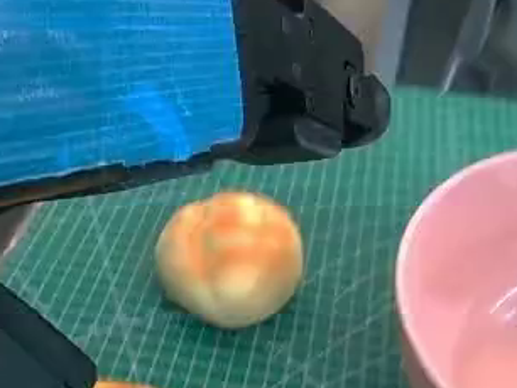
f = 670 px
**Ignore everything else; how wide is the round bread roll at pixel (230, 247) in inches? Format: JSON**
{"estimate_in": 3}

**From where this photo was taken, how far away is the round bread roll at pixel (230, 247) in inches? Format: JSON**
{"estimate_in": 13}

